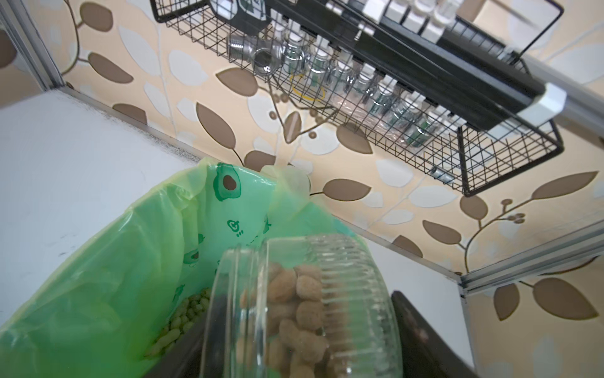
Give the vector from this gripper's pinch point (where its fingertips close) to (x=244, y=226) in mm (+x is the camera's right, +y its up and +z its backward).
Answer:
(-80, 2, -173)

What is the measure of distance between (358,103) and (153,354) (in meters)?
0.374

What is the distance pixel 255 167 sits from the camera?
531mm

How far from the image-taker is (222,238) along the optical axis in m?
0.288

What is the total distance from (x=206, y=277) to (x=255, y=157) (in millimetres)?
266

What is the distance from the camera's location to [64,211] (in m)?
0.371

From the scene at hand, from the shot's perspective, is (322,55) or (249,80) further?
(249,80)

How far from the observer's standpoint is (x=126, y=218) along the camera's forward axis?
0.156 m

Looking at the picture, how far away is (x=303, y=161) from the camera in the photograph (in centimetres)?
48.7

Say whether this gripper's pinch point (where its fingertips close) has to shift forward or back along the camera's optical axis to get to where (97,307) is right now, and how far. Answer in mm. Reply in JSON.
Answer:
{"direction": "forward", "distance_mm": 54}

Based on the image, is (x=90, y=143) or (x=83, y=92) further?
(x=83, y=92)

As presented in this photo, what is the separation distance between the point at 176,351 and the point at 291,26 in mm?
222

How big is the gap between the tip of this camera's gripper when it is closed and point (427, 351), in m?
0.048

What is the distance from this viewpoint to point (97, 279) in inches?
5.63

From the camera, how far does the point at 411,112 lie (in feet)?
0.686

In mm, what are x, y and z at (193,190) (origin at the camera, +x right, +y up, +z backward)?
(-105, -5, -196)

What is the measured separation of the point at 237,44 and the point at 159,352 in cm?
35.6

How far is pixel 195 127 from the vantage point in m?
0.490

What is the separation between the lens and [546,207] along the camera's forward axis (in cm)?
40.8

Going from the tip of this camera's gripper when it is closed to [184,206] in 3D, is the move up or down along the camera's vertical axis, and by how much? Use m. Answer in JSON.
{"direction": "up", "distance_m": 0.033}

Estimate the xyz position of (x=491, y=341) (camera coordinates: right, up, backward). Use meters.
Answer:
(0.406, -0.321, -0.465)

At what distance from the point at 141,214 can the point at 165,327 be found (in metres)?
0.227

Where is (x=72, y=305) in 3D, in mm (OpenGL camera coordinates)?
(-145, -69, -130)

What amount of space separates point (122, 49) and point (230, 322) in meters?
0.571

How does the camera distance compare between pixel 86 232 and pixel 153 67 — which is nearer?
pixel 86 232

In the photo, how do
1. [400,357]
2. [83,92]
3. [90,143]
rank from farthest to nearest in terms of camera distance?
1. [83,92]
2. [90,143]
3. [400,357]

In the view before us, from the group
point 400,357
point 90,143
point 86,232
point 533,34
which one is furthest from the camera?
point 90,143
